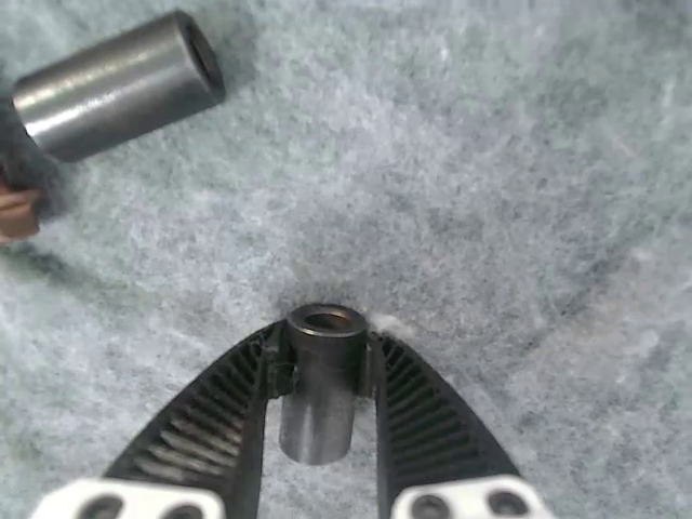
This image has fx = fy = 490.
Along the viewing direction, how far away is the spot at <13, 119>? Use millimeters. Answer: 108 mm
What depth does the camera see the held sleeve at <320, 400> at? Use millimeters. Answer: 112 mm
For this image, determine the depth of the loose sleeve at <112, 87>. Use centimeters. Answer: 9.0 cm
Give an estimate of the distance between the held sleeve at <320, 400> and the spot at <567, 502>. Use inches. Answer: 3.3 in
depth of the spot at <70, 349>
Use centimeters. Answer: 12.5 cm
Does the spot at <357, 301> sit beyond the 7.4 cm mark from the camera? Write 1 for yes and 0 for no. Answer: 1
